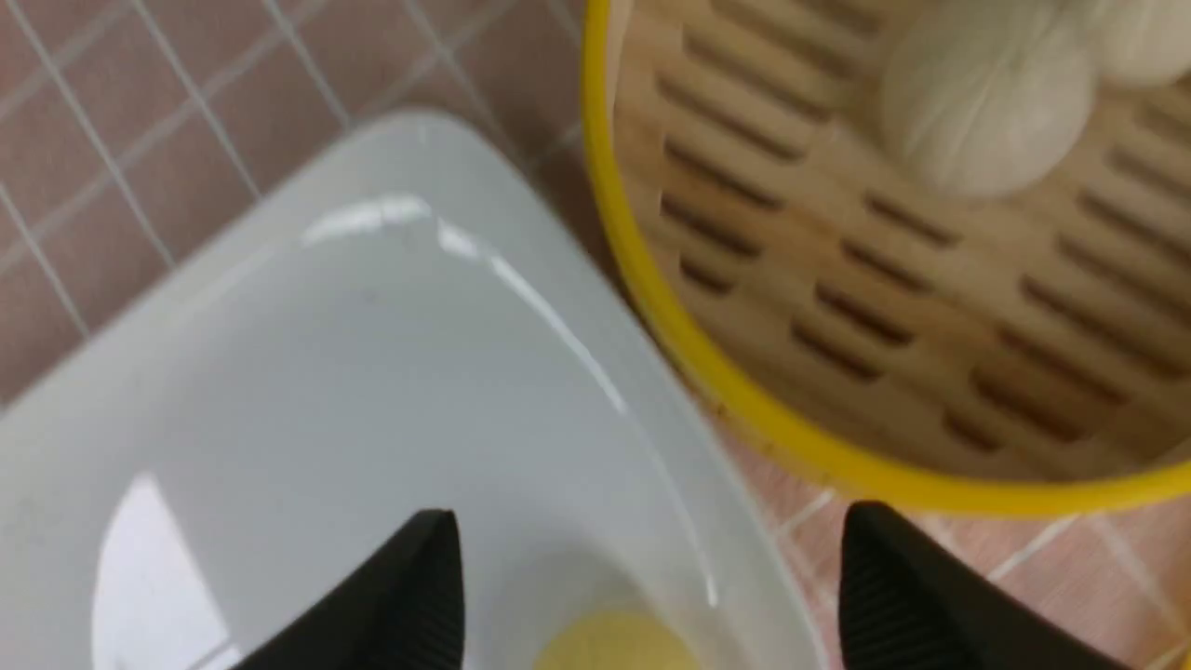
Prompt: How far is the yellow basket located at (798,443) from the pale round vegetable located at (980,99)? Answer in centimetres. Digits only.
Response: 9.9

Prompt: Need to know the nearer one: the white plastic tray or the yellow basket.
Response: yellow basket

